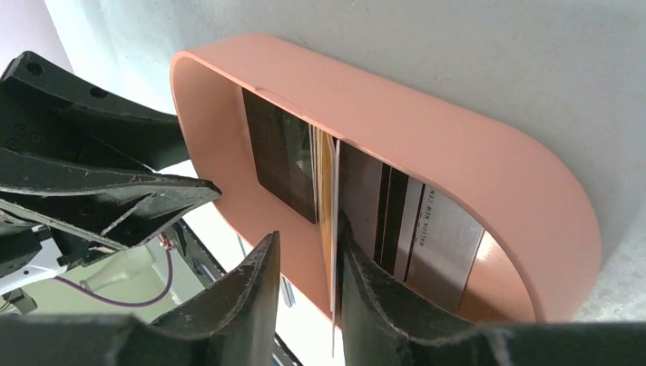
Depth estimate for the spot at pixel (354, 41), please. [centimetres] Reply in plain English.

14.9 centimeters.

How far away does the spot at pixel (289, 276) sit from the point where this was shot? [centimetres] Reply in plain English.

19.3 centimeters from the camera.

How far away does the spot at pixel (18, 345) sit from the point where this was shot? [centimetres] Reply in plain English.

The spot at pixel (18, 345) sits about 3.0 centimeters away.

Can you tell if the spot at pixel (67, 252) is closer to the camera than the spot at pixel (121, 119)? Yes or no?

No

